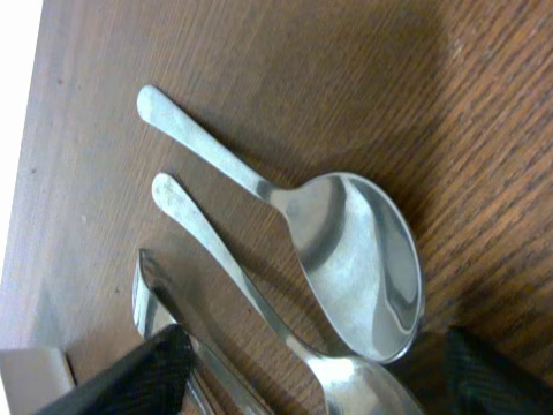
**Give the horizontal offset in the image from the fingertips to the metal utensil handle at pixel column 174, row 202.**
left by 7.0 centimetres

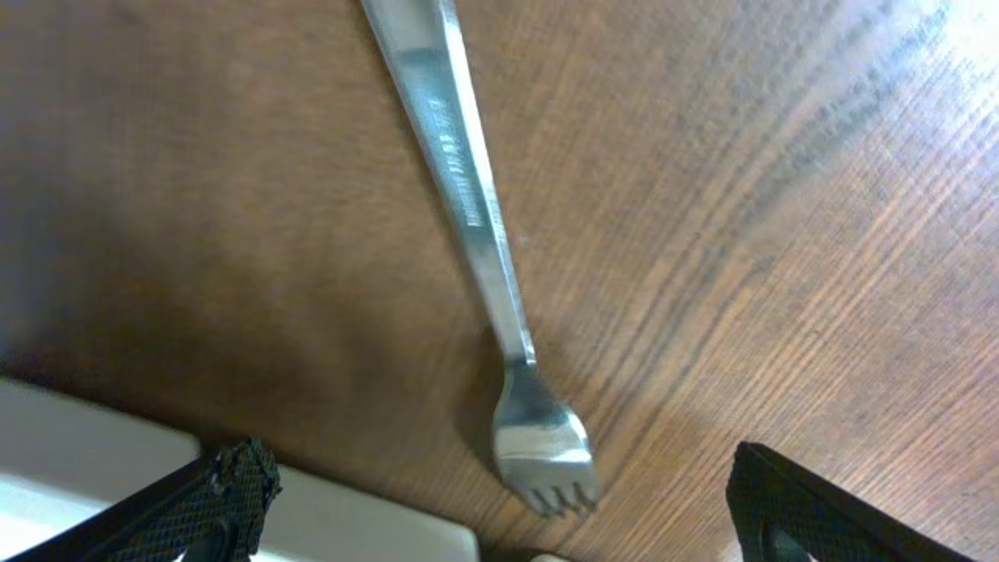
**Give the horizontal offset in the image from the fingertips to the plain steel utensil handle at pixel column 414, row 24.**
left by 1.9 centimetres

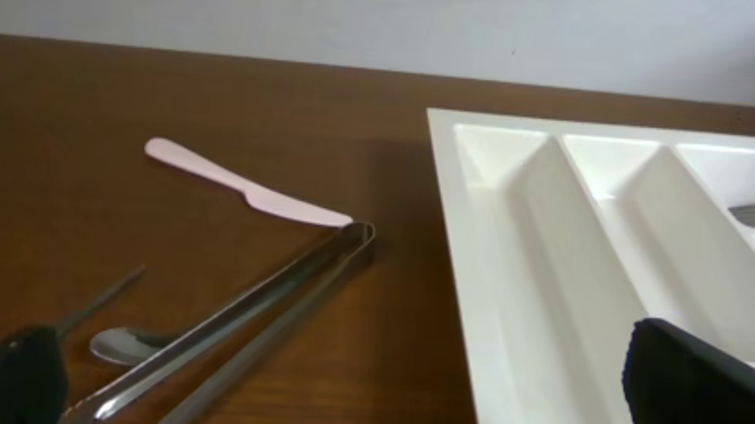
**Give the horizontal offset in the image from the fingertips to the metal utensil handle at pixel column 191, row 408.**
left by 7.1 centimetres

